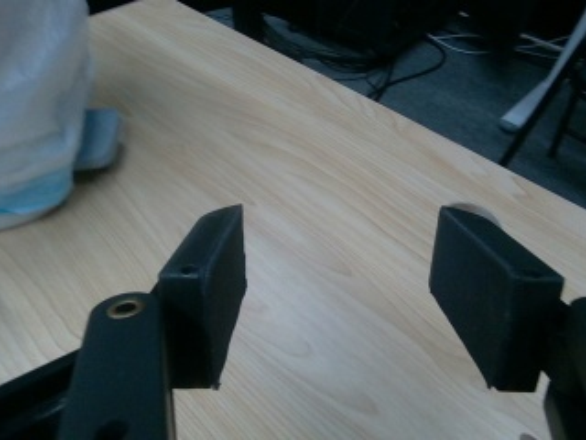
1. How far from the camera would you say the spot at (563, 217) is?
12.6 in
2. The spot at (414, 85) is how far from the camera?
60.2 in
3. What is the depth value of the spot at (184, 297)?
2.8 in
